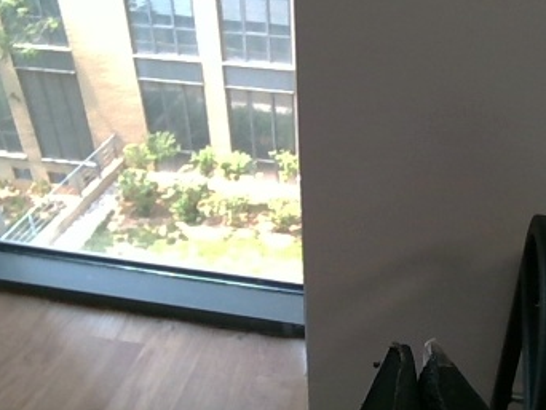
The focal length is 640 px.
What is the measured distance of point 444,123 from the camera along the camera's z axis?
471 mm

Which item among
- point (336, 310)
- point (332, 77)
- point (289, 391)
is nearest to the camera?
point (332, 77)

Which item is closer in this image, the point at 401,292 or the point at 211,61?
the point at 401,292

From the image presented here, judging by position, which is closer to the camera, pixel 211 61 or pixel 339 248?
pixel 339 248

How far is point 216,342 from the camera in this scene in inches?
42.33

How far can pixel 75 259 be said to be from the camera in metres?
1.245

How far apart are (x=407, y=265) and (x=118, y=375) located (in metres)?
0.639

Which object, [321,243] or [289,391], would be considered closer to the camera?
[321,243]

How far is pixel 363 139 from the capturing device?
0.500 m

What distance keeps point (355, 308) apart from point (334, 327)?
3.5 centimetres

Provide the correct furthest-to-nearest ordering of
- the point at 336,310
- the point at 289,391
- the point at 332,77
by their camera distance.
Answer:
the point at 289,391, the point at 336,310, the point at 332,77

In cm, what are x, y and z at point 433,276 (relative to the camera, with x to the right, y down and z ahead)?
(14.1, 6.3, 54.5)

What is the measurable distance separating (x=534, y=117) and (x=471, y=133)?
4.6 cm

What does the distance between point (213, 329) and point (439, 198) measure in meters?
0.678

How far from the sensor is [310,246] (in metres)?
0.571

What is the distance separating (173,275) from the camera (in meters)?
1.180

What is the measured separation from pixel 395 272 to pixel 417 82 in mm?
177

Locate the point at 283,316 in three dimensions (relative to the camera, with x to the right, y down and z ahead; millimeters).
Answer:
(19, 189, 1075)

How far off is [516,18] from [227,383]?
0.747 meters

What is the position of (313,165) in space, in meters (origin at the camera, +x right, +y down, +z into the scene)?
(0.034, -0.032, 0.526)

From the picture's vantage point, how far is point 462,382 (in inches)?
3.24

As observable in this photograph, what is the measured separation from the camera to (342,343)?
0.624 meters

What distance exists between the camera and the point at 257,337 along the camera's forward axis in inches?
42.51
